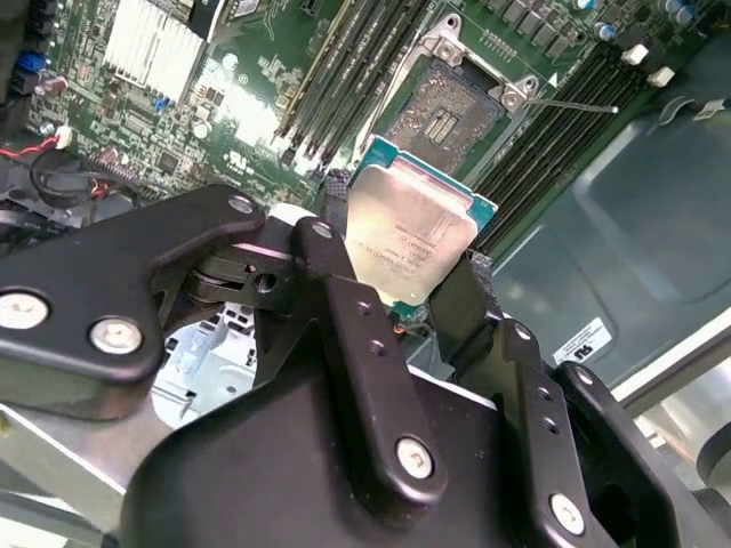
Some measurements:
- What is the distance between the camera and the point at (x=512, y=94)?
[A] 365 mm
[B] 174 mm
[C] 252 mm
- C
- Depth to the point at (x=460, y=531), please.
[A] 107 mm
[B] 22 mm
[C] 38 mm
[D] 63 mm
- D
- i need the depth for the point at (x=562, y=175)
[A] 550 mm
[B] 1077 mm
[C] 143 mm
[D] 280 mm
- D
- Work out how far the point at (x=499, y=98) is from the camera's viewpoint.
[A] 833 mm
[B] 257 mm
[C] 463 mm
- B
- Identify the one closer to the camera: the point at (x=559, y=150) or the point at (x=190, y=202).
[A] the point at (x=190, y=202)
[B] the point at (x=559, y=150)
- A
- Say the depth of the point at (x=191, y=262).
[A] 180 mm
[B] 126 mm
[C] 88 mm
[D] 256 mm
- C
